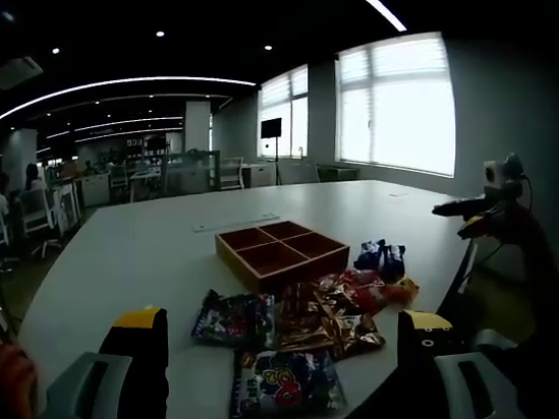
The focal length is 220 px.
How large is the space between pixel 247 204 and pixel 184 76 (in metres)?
3.733

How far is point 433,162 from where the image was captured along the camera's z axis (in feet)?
6.142

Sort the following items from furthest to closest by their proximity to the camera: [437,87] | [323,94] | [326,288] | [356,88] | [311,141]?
[311,141] > [323,94] > [356,88] > [437,87] > [326,288]

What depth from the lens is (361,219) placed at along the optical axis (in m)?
0.726

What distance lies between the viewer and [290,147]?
12.780 feet

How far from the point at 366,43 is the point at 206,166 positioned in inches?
104.70

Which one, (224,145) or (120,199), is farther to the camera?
(224,145)

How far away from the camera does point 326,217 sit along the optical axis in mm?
750

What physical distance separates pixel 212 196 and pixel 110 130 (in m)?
6.248

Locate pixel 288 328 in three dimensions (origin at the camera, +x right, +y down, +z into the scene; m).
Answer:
(0.011, 0.148, 0.236)

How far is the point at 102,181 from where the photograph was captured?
12.463 ft

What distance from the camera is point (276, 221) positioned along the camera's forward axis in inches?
27.53

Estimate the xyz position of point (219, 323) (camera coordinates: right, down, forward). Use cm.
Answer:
(-7.6, 14.4, 23.5)

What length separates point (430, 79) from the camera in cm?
162.0

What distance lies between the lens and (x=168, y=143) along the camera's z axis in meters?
5.109

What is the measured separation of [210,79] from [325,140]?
2542mm

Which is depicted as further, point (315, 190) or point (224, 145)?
point (224, 145)

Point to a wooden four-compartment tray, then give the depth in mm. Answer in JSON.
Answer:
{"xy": [281, 251], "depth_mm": 418}
